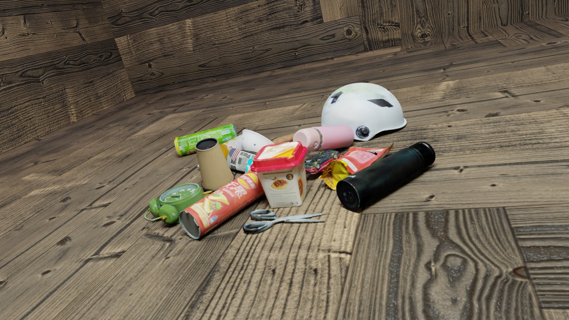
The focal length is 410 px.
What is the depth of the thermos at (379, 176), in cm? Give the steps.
Opposite edges: (339, 200), (433, 150)
Physical size across the view ≈ 23.0 cm
Apparent size = √((433 - 339)² + (200 - 150)²) = 106 px
Depth = focal length · physical size / apparent size = 410 · 23.0 / 106 = 89.0 cm
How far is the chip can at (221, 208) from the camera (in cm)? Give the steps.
Opposite edges: (183, 229), (259, 179)
Physical size across the view ≈ 20.6 cm
Apparent size = √((259 - 183)² + (229 - 179)²) = 91 px
Depth = focal length · physical size / apparent size = 410 · 20.6 / 91 = 92.8 cm
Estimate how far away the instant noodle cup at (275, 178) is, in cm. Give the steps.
Opposite edges: (279, 142), (279, 207)
Physical size across the view ≈ 14.6 cm
Apparent size = 207 - 142 = 65 px
Depth = focal length · physical size / apparent size = 410 · 14.6 / 65 = 92.1 cm
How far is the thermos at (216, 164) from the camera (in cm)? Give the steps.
Opposite edges: (200, 140), (221, 187)
Physical size across the view ≈ 13.6 cm
Apparent size = √((221 - 200)² + (187 - 140)²) = 51 px
Depth = focal length · physical size / apparent size = 410 · 13.6 / 51 = 109.3 cm
